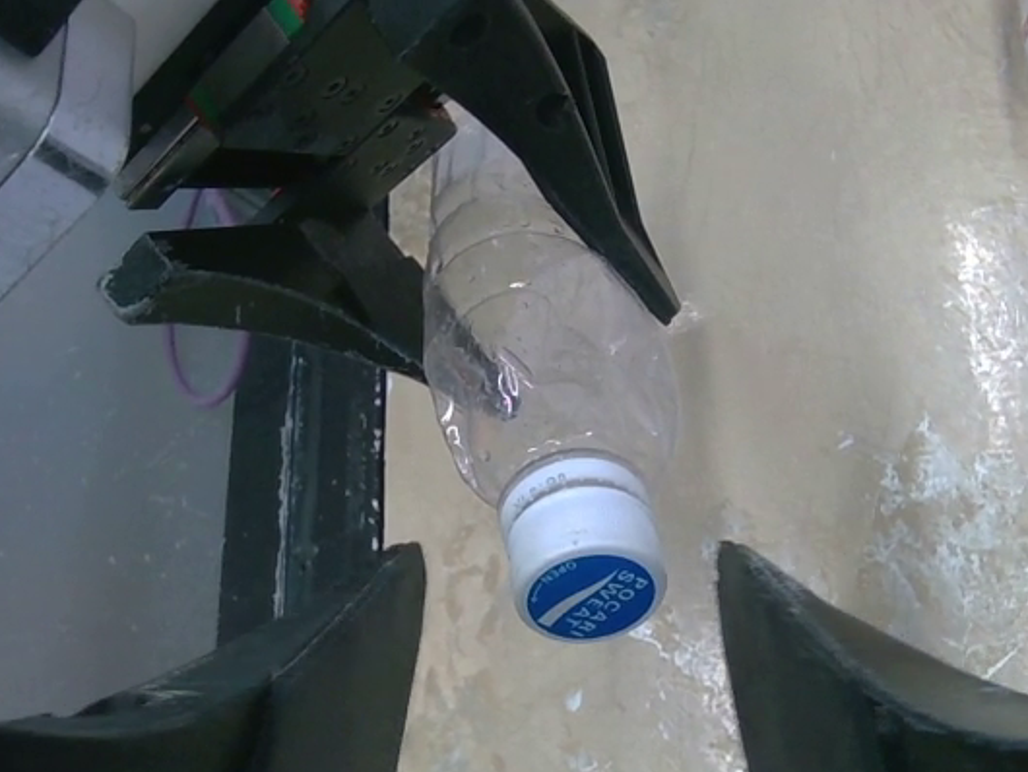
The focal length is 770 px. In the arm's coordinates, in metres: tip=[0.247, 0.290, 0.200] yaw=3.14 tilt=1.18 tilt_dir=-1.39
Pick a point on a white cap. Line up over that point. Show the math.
White cap: at (582, 540)
Where the gripper would land: (570, 561)
Error right in the image ≈ 0.008 m
Error up in the image ≈ 0.001 m
Image right, in the arm's axes = (cos(yaw), sin(yaw)) = (cos(3.14), sin(3.14)) = (-1.000, 0.002)
Image up, in the arm's axes = (-sin(yaw), cos(yaw)) = (-0.002, -1.000)
Move = error right × image right + error up × image up = 0.008 × (-1.000, 0.002) + 0.001 × (-0.002, -1.000) = (-0.008, -0.001) m
New position = tip + move = (0.247, 0.290) + (-0.008, -0.001) = (0.239, 0.289) m
Length of the move = √((-0.008)² + (-0.001)²) = 0.008 m
Lined up already (within 0.02 m)? 0.008 < 0.02, so yes
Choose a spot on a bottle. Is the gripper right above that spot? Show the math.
Bottle: at (547, 359)
Where the gripper would land: (570, 561)
Error right in the image ≈ -0.006 m
Error up in the image ≈ 0.044 m
Image right, in the arm's axes = (cos(yaw), sin(yaw)) = (cos(3.14), sin(3.14)) = (-1.000, 0.002)
Image up, in the arm's axes = (-sin(yaw), cos(yaw)) = (-0.002, -1.000)
Move = error right × image right + error up × image up = -0.006 × (-1.000, 0.002) + 0.044 × (-0.002, -1.000) = (0.006, -0.044) m
New position = tip + move = (0.247, 0.290) + (0.006, -0.044) = (0.253, 0.246) m
Length of the move = √(0.006² + (-0.044)²) = 0.044 m
Lined up (within 0.02 m)? 0.044 ≥ 0.02, so no
